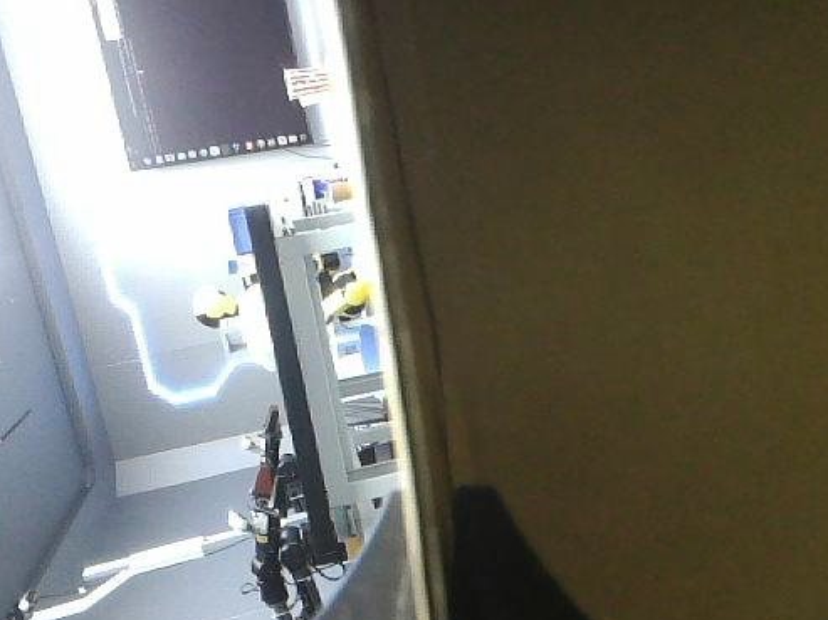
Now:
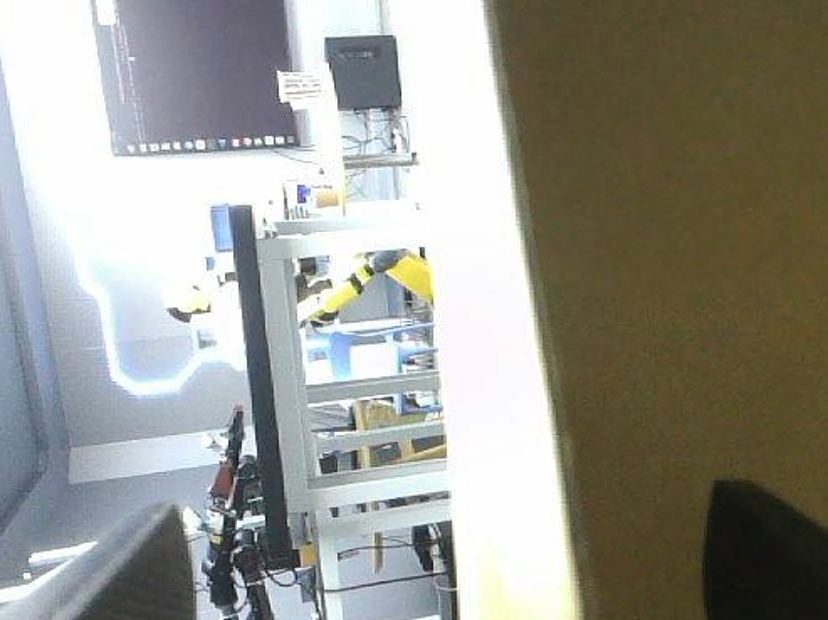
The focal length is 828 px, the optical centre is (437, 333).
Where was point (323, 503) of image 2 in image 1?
[364, 494]
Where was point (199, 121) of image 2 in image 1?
[211, 127]
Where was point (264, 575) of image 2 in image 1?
[313, 570]
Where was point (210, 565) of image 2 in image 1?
[259, 565]
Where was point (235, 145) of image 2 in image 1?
[249, 148]
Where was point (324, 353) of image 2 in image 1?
[355, 347]
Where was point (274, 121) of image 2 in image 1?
[285, 120]
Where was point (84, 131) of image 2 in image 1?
[100, 148]
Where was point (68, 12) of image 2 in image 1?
[73, 31]
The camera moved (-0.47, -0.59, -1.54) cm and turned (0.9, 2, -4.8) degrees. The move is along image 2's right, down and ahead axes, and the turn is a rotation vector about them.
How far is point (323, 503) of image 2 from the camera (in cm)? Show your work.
Same point in image 1: (364, 494)
Lens distortion: small
Corrected for the turn = (364, 494) rotated by (-0.9, -2, 4.8) degrees = (321, 500)
Disparity in y = 500 − 503 = -3 px, too small to triangulate
Estimated depth ≈ 207.3 cm
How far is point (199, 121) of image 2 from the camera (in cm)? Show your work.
Same point in image 1: (211, 127)
Lens distortion: small
Corrected for the turn = (211, 127) rotated by (-0.9, -2, 4.8) degrees = (198, 119)
Disparity in y = 119 − 121 = -2 px, too small to triangulate
Estimated depth ≈ 505.7 cm
